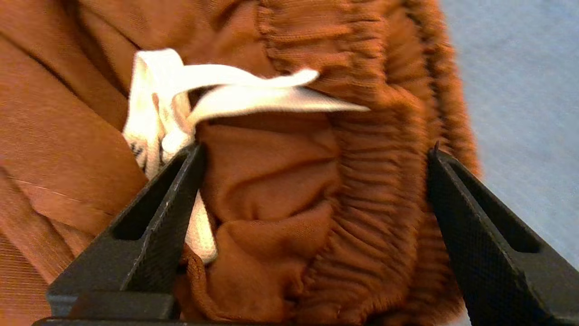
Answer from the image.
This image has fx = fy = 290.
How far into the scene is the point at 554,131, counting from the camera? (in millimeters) 177 millimeters
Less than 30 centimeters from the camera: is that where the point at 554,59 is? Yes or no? yes
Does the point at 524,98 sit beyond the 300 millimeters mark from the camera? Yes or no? no
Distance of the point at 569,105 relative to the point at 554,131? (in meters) 0.020 meters
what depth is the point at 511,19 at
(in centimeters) 17.0 centimeters
